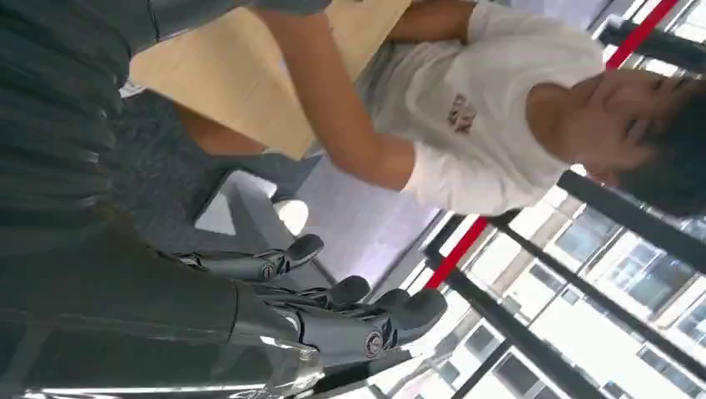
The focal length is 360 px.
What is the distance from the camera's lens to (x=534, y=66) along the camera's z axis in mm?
586

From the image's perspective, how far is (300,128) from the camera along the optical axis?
66.1 centimetres

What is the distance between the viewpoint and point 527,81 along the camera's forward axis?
587 millimetres

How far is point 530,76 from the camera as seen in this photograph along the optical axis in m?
0.586
